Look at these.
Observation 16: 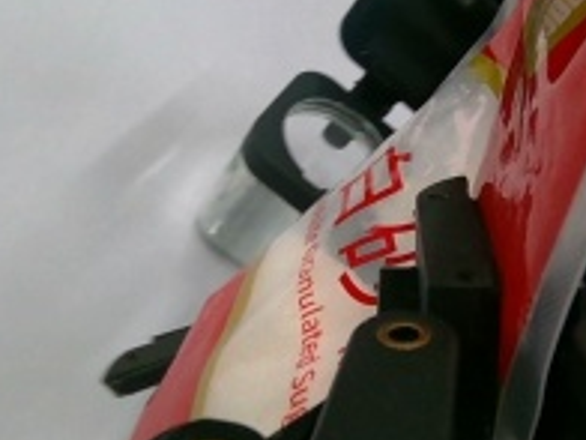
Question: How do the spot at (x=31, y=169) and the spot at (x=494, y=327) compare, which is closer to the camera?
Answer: The spot at (x=494, y=327)

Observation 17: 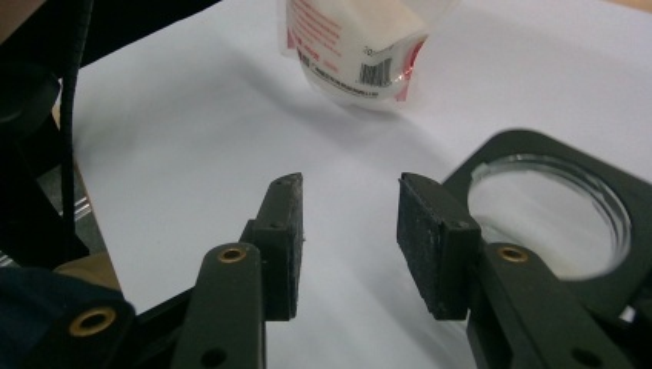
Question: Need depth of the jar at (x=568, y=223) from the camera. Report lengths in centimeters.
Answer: 20.5cm

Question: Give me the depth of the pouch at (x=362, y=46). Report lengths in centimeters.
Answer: 22.2cm

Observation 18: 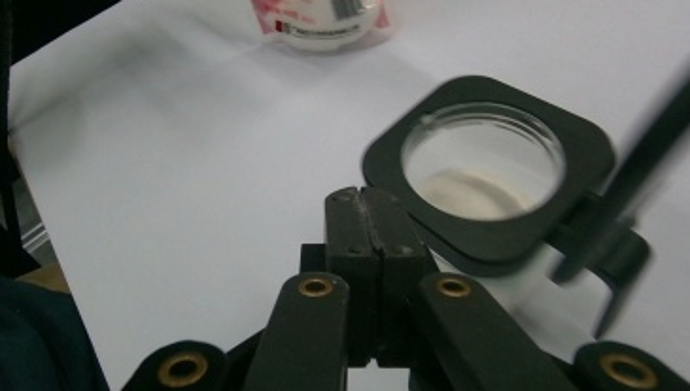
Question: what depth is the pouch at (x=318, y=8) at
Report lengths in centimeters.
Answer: 30.0cm

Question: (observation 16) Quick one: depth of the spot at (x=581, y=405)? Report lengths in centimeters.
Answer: 6.7cm

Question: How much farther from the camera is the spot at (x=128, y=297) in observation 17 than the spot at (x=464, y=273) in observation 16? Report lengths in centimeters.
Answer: 14.8cm

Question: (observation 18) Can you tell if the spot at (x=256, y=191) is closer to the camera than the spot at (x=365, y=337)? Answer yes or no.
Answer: No

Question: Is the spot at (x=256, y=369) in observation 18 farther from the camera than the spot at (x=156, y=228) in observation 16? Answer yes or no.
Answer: No

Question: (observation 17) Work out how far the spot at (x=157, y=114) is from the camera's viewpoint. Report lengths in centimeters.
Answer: 35.0cm

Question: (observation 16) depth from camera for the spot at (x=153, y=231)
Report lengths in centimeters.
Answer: 34.1cm

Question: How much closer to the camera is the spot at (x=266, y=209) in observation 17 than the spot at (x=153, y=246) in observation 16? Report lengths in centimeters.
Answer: 25.0cm

